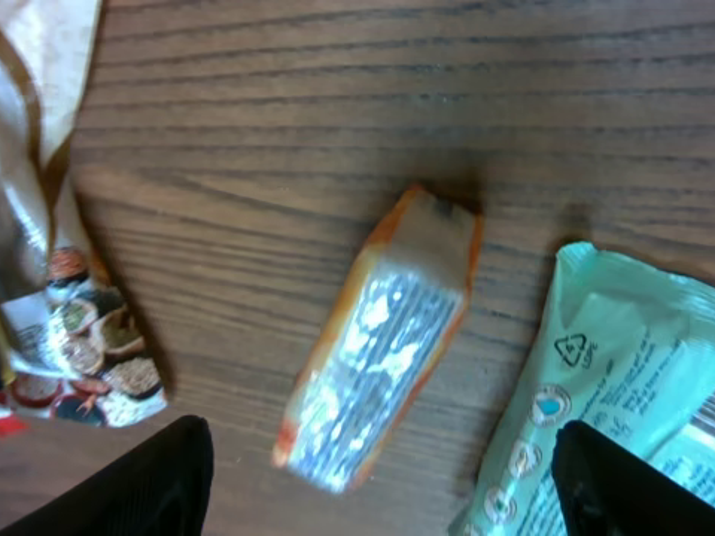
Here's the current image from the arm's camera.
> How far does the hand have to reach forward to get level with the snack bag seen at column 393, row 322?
1.9 cm.
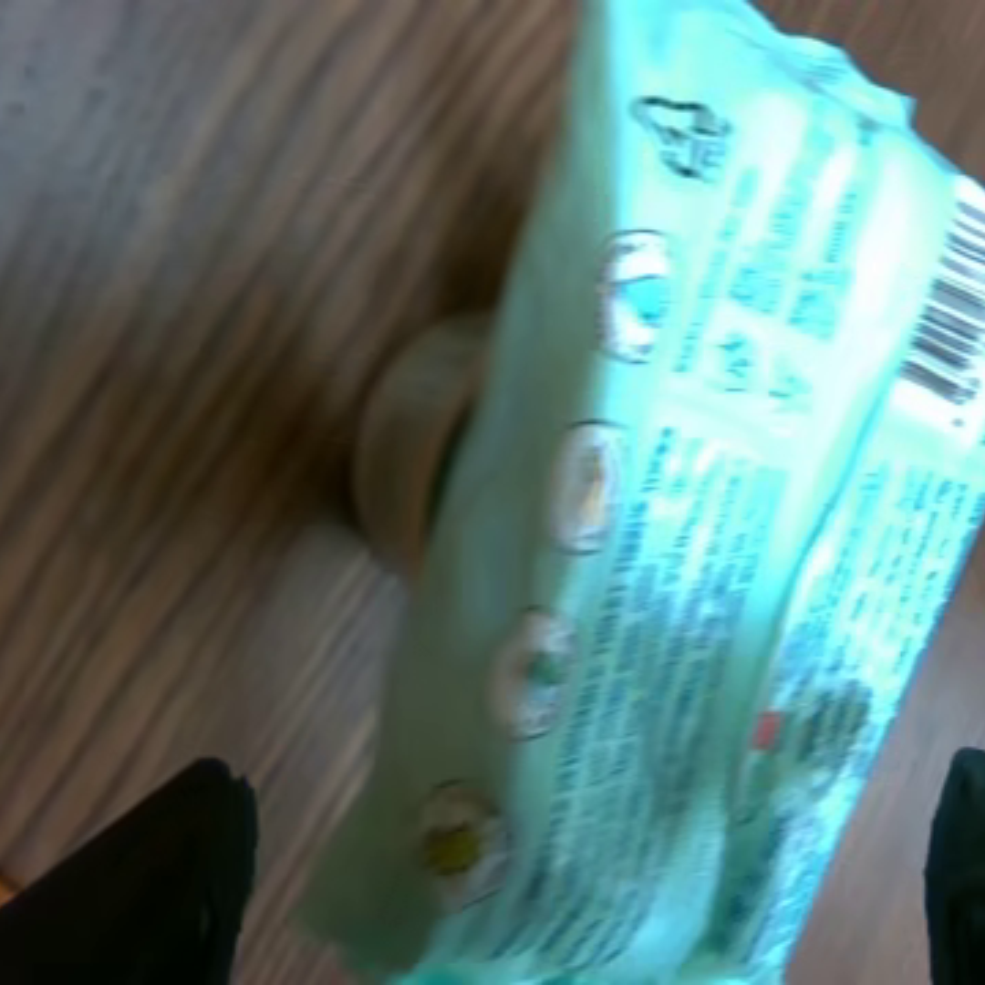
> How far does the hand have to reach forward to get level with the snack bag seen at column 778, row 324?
2.5 cm.
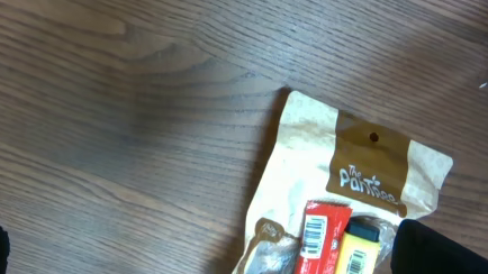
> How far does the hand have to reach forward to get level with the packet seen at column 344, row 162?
15.0 cm.
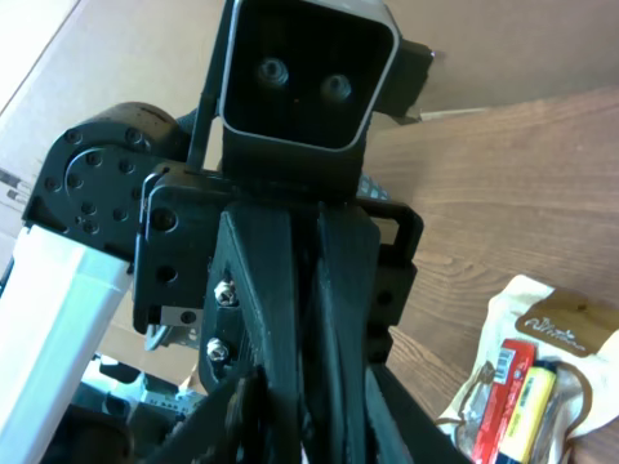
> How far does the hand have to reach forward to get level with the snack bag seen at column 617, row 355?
18.6 cm.
